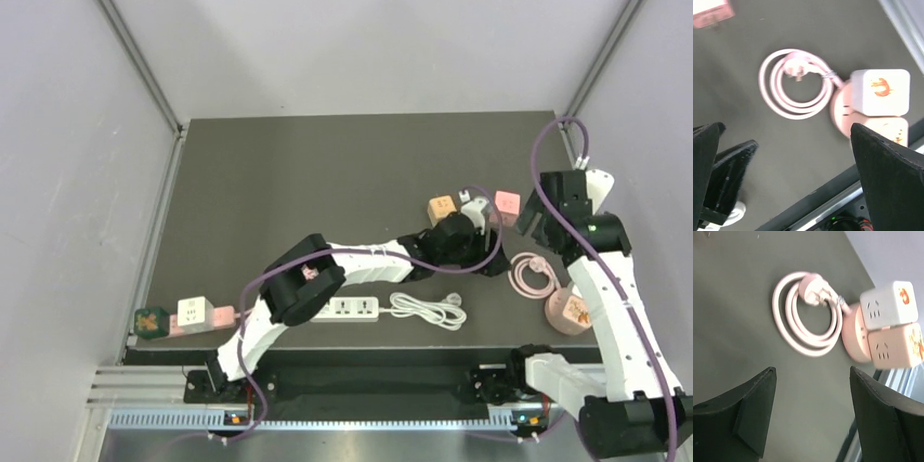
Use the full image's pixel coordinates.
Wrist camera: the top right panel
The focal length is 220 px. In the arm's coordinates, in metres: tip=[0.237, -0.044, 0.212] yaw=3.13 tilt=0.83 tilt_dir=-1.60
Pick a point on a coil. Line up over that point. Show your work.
Coil: pixel (793, 114)
Going straight down, the gripper lands at: (783, 105)
Offset right in the image ≈ 0.015 m
Offset up in the image ≈ -0.016 m
Image right, in the arm's axes = (cos(yaw), sin(yaw)) = (cos(3.13), sin(3.13)) = (-1.000, 0.012)
Image up, in the arm's axes = (-sin(yaw), cos(yaw)) = (-0.012, -1.000)
Move = offset right × image right + offset up × image up = 0.015 × (-1.000, 0.012) + (-0.016) × (-0.012, -1.000) = (-0.015, 0.016) m
Target = tip + move = (0.237, -0.044) + (-0.015, 0.016) = (0.222, -0.028) m
Distance to move = √((-0.015)² + 0.016²) = 0.022 m
Already lined up (within 0.02 m)? 0.022 ≥ 0.02, so no
